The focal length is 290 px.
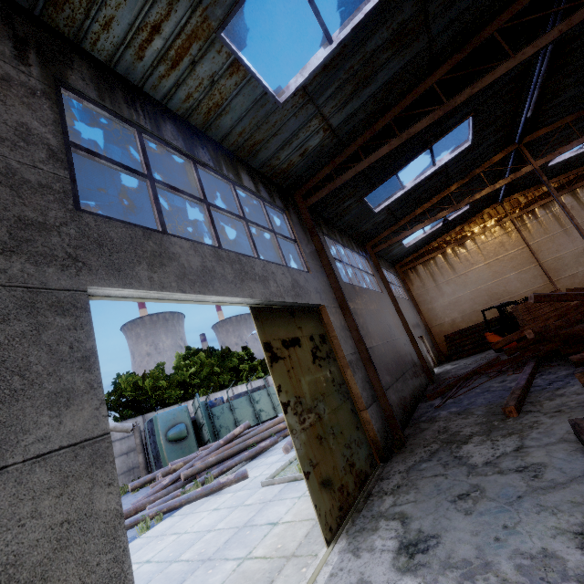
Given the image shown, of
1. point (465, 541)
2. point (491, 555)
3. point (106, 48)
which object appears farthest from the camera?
point (106, 48)

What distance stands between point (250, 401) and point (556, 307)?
18027mm

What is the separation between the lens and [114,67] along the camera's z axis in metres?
4.71

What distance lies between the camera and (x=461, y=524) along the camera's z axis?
3.76 meters

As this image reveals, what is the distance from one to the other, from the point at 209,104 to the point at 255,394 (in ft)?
61.4

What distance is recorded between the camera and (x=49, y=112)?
11.1 feet

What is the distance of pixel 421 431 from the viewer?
7867 millimetres

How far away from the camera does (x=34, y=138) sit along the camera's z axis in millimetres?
3086

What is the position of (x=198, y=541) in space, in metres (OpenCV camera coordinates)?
(-2.05, 5.48, 6.41)

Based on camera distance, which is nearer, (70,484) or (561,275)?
(70,484)

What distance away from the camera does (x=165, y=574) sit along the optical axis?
217 inches

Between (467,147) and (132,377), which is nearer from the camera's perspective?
(467,147)

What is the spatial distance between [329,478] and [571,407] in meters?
5.18

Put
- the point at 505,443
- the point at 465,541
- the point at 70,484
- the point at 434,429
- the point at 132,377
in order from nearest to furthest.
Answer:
the point at 70,484 < the point at 465,541 < the point at 505,443 < the point at 434,429 < the point at 132,377

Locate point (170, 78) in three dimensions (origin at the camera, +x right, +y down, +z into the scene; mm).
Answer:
(-2164, -3785, 5188)

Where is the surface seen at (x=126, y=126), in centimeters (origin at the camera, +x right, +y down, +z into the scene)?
(-257, -257, 452)

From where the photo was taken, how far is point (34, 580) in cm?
180

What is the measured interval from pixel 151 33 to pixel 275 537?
878cm

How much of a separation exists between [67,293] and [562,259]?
81.1 ft

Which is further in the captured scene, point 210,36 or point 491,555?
point 210,36

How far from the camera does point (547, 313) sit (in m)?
13.2

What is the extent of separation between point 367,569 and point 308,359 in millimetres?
3327

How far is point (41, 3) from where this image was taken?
380cm
